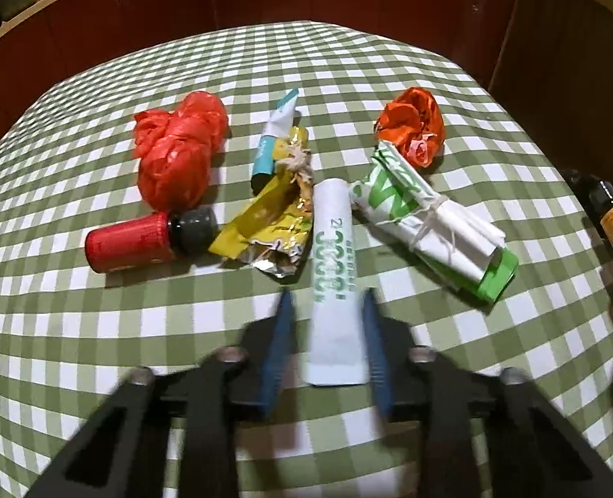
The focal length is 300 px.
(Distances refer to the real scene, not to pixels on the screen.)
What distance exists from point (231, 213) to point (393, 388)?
12.1 cm

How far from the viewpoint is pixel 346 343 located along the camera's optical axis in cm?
11.6

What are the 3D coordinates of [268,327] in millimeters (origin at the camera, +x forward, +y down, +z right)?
(98, 26, -13)

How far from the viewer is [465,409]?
57 millimetres

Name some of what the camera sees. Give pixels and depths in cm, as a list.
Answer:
- small blue tube [275, 134]: 17.0 cm
- red bag [179, 147]: 13.2 cm
- green checked table [83, 349]: 12.0 cm
- red bottle [132, 242]: 12.6 cm
- orange bag [411, 122]: 14.8 cm
- yellow foil wrapper [270, 226]: 14.1 cm

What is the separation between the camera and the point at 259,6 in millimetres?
1361

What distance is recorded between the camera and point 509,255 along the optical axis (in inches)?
4.71

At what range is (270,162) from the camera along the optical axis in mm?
156

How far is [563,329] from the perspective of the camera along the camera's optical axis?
0.356 feet

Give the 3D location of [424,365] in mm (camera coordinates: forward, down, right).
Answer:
(74, 33, 31)

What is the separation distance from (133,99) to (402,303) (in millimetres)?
295

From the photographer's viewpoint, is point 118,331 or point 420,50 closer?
point 118,331

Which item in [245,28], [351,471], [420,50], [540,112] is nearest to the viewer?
[351,471]

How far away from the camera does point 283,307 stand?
11.0cm

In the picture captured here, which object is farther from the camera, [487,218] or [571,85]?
[571,85]

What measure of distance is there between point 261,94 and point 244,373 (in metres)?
0.215

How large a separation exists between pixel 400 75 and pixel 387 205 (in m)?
0.175

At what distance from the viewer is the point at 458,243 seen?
0.115 m
